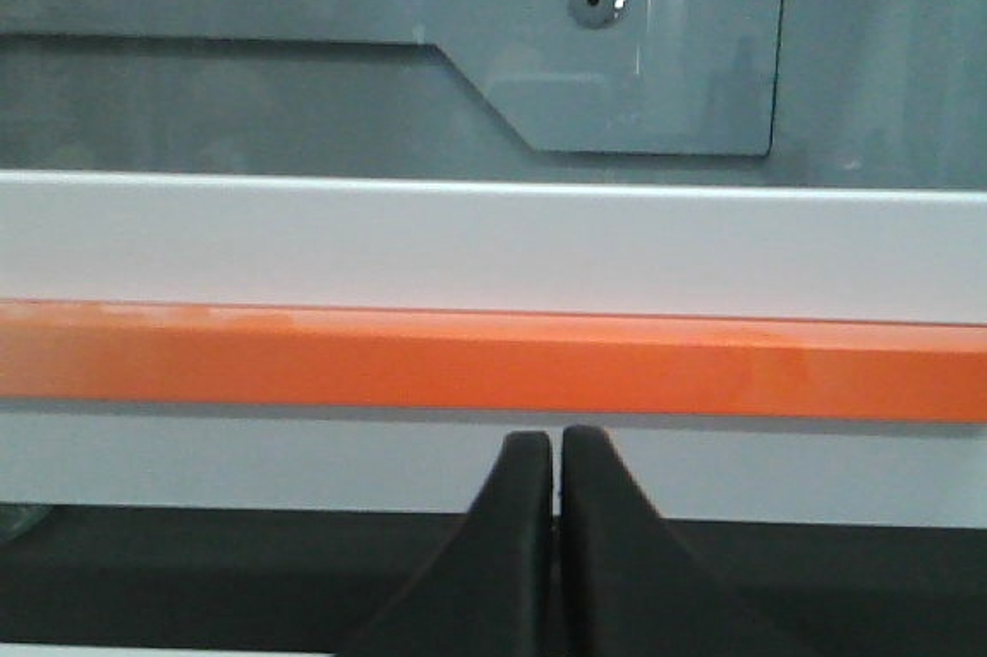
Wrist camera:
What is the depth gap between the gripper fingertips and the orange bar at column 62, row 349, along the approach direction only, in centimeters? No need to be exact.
11 centimeters
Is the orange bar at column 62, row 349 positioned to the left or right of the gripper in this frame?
Left
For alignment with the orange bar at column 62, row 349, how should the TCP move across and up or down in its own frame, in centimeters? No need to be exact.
Left by 13 centimeters, down by 3 centimeters
